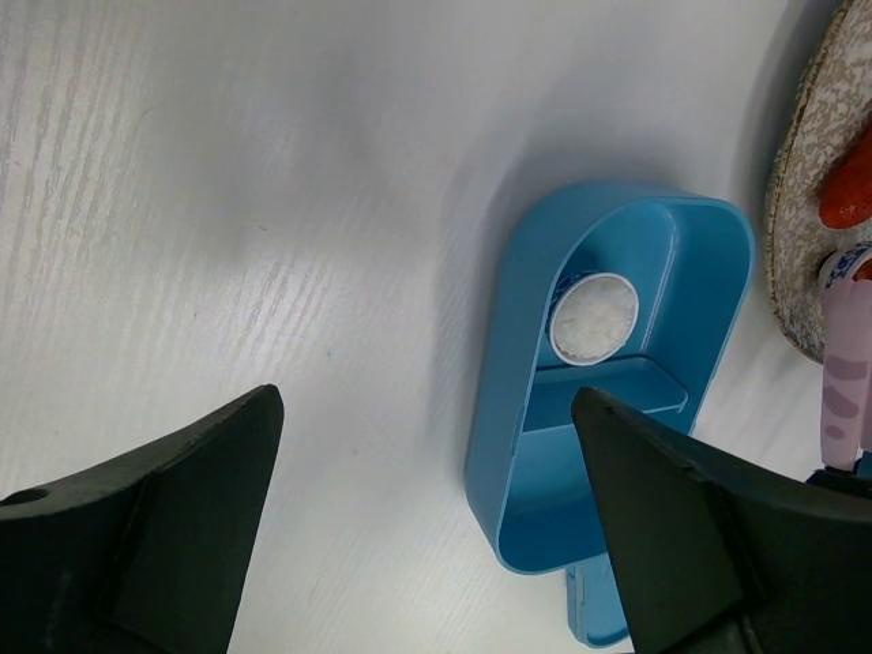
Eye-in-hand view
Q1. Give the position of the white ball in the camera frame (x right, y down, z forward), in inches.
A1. (2.5, -0.2, 8.6)

